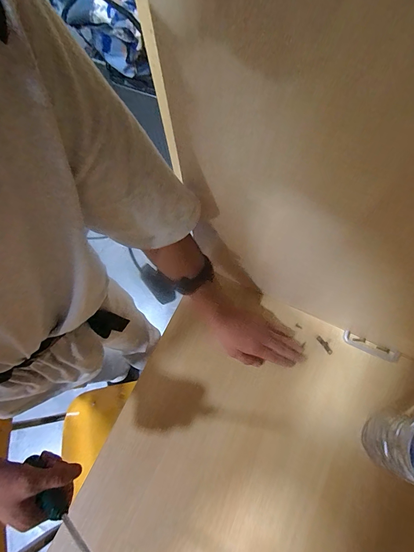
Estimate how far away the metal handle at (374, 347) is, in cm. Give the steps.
Endpoints: (342, 335), (398, 360)
Physical size ≈ 11.5 cm
Apparent size = sqrt((398 - 342)^2 + (360 - 335)^2) = 61 px
Focal length ≈ 310 px
Depth = focal length * physical size / apparent size = 310 * 11.5 / 61 = 58.4 cm
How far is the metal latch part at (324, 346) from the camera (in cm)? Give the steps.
Endpoints: (317, 335), (332, 353)
Physical size ≈ 4.5 cm
Apparent size = sqrt((332 - 317)^2 + (353 - 335)^2) = 23 px
Depth = focal length * physical size / apparent size = 310 * 4.5 / 23 = 60.7 cm
